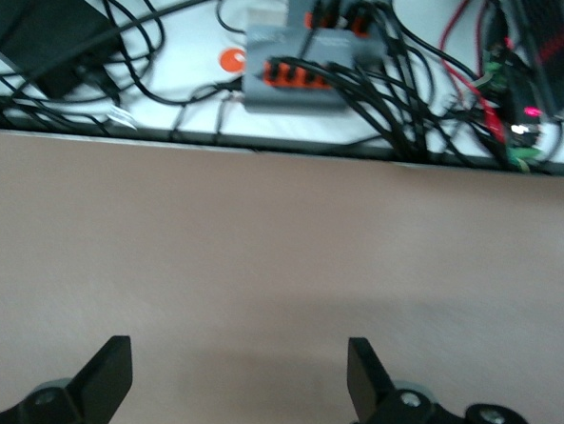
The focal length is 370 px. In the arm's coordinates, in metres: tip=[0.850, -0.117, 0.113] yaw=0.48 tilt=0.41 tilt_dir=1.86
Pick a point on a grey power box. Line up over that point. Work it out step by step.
Grey power box: at (269, 42)
Where the gripper would land: (237, 349)
Offset right in the picture ≈ 0.025 m
Offset up in the picture ≈ 0.246 m
Picture right, in the arm's axes = (cos(yaw), sin(yaw)) = (cos(0.48), sin(0.48)) = (0.887, 0.462)
Picture up, in the arm's axes = (-sin(yaw), cos(yaw)) = (-0.462, 0.887)
Move = offset right * picture right + offset up * picture up = 0.025 * (0.887, 0.462) + 0.246 * (-0.462, 0.887) = (-0.091, 0.230) m
Goal = tip + move = (0.850, -0.117) + (-0.091, 0.230) = (0.759, 0.113) m
Distance to move = sqrt((-0.091)^2 + 0.230^2) = 0.247 m
Lined up to begin with (within 0.02 m)? 0.247 >= 0.02, so no
